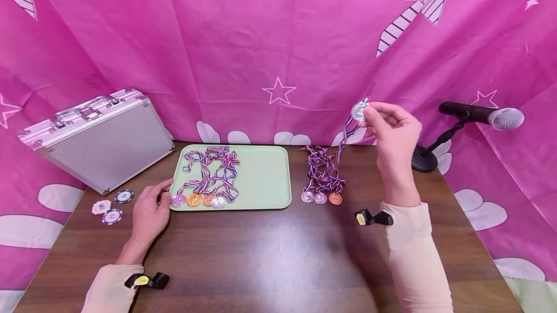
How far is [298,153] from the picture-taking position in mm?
678

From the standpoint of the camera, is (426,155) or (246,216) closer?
(246,216)

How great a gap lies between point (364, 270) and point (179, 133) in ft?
2.05

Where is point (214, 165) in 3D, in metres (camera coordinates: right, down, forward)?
(-0.204, 0.026, 0.596)

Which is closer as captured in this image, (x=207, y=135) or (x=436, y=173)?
(x=207, y=135)

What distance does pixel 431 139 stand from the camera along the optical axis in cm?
71.3

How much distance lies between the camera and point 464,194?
2.011ft

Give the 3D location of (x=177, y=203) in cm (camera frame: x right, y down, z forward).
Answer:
(-27.1, 12.7, 52.2)

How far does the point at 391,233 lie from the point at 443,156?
485 mm

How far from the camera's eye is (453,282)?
0.48m

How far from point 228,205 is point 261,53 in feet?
1.28

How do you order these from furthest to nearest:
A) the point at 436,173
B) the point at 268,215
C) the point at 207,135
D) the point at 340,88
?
the point at 436,173
the point at 207,135
the point at 268,215
the point at 340,88

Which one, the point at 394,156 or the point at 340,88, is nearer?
the point at 394,156

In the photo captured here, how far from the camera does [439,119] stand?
668mm

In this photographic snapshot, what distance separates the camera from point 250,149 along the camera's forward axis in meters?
0.64

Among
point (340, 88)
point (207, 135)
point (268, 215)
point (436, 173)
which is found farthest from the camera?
point (436, 173)

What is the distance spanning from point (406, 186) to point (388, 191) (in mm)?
34

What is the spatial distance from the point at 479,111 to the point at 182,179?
0.74 m

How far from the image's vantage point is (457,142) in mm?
629

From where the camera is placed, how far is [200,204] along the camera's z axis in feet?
1.72

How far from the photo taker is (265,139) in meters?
0.65

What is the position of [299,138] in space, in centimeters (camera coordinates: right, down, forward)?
(3.7, -6.4, 67.0)

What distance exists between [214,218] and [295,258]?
0.22 m
